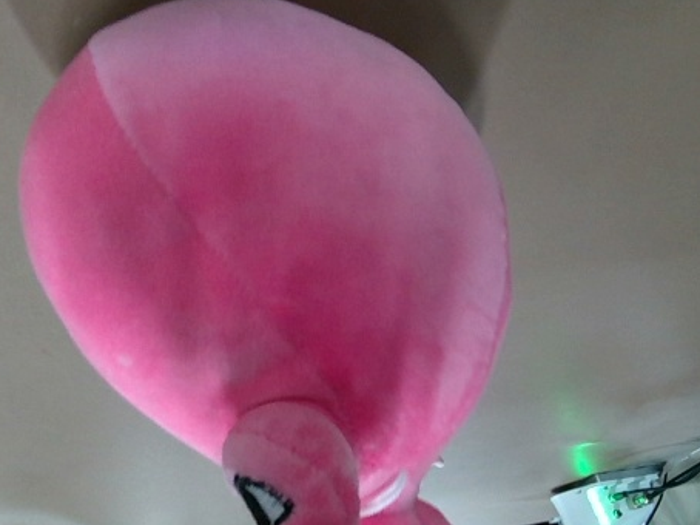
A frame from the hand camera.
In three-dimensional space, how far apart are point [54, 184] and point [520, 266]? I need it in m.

0.281 metres.

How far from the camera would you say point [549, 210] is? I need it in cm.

32.3 centimetres.

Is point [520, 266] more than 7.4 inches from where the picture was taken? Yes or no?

Yes.

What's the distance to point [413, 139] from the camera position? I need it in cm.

17.2 centimetres.

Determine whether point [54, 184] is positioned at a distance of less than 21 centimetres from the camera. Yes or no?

Yes.

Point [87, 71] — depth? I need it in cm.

15.9 centimetres.

